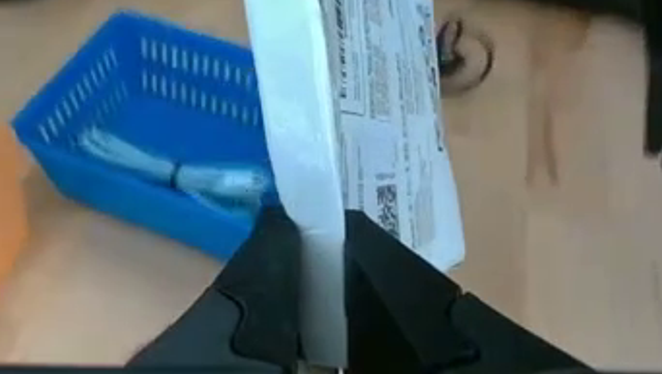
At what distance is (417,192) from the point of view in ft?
0.519

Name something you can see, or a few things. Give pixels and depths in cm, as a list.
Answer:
- blue basket (132, 132): 37.4 cm
- white packet (359, 93): 12.0 cm

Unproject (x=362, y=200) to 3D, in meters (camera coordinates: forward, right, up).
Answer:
(0.115, 0.005, -0.002)

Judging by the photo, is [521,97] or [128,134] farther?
[521,97]

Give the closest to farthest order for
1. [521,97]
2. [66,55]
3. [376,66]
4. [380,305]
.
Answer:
[380,305] → [376,66] → [66,55] → [521,97]

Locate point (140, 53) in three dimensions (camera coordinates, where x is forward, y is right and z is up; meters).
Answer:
(0.372, -0.119, 0.083)

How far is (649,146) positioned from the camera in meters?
0.258

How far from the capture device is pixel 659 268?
376mm

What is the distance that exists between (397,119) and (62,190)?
24.8 cm

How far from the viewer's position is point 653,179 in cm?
41.8

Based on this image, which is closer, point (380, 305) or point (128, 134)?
point (380, 305)

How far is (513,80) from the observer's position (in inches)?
18.05

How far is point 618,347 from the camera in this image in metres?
0.341

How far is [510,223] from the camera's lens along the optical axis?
14.92 inches

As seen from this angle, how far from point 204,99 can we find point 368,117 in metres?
0.275

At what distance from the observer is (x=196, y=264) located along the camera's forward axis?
330 mm

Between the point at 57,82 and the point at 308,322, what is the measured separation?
0.270 m
